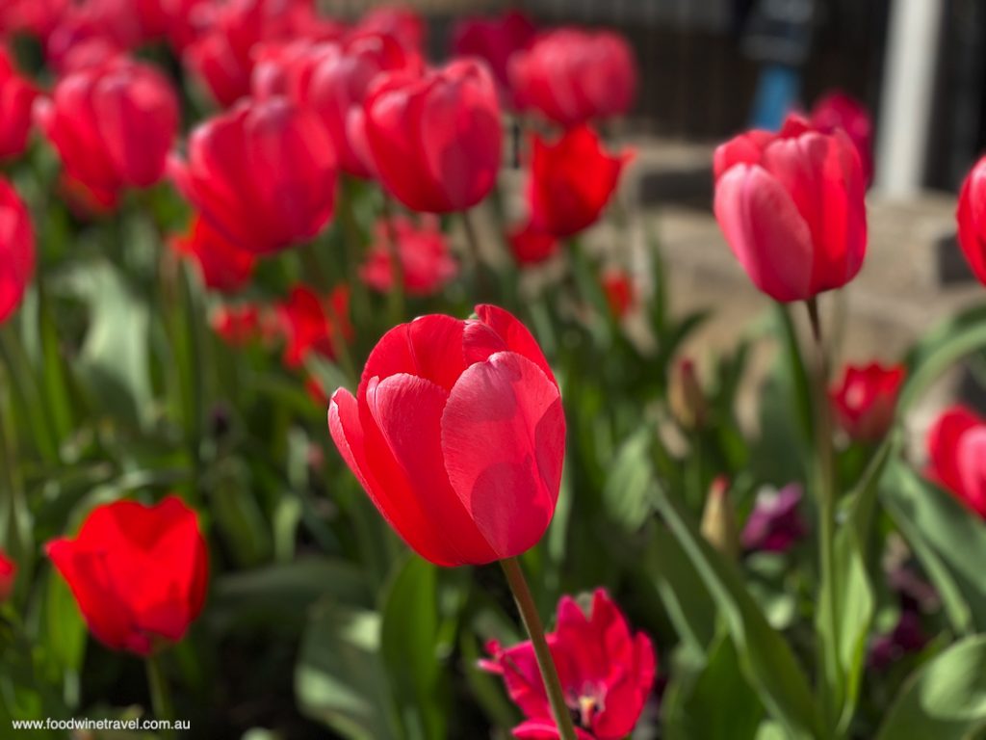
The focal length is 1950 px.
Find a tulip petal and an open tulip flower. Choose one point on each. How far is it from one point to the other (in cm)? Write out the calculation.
Tulip petal: pixel (505, 449), depth: about 56.0 cm
Open tulip flower: pixel (456, 436), depth: about 55.6 cm
Offset across the image: about 1.4 cm
Depth offset = 56.0 - 55.6 = 0.4 cm
Distance = sqrt(offset across the image^2 + depth offset^2) = sqrt(1.4^2 + 0.4^2) = 1.5 cm
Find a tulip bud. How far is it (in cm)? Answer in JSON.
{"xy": [791, 208], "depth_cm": 65.4}
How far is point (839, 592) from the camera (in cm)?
72.6
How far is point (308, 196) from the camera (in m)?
0.851
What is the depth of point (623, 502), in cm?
94.6
